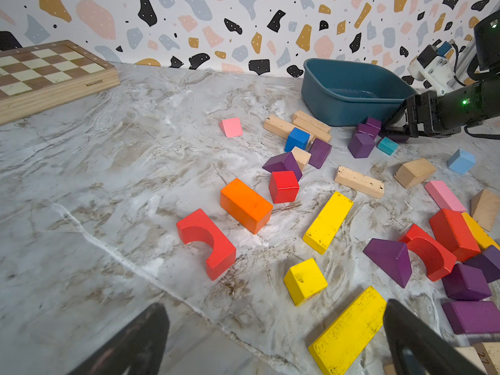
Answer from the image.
With only the camera's flash as light, would the natural-wood block at (415, 171) receive less flash light than the long yellow block at (338, 346)?
Options: no | yes
Answer: yes
Which side of the yellow bar at (484, 240), left or right, should a spoon go if it must sit between the yellow bar at (484, 240) and the long yellow block at (338, 346) in the picture?
Options: right | left
Answer: left
Would moving the long yellow block at (338, 346) leftward in the camera view bring it horizontally closer to the yellow bar at (484, 240)?
Options: yes | no
Answer: no
Suppose scene points in front of the lens get negative z values. Which object's z is the maximum of the two, the long yellow block at (338, 346) or the natural-wood block at (415, 171)?
Options: the natural-wood block | the long yellow block
Answer: the long yellow block
